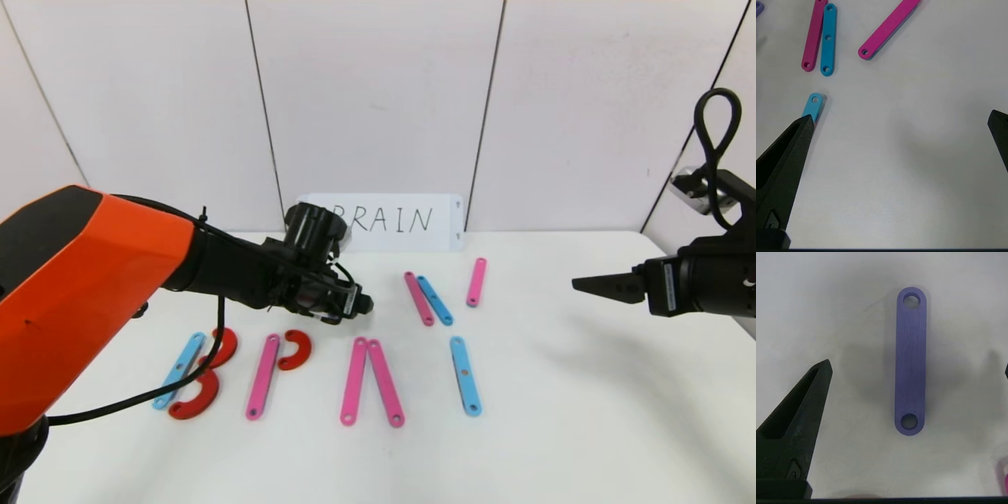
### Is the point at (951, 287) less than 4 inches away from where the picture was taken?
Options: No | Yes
No

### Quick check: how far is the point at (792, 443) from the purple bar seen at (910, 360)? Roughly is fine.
3 inches

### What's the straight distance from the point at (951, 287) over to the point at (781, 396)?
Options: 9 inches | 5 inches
5 inches

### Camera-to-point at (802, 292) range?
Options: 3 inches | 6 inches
6 inches

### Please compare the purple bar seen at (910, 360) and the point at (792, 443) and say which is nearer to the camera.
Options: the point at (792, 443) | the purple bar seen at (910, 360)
the point at (792, 443)

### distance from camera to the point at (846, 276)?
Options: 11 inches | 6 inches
6 inches

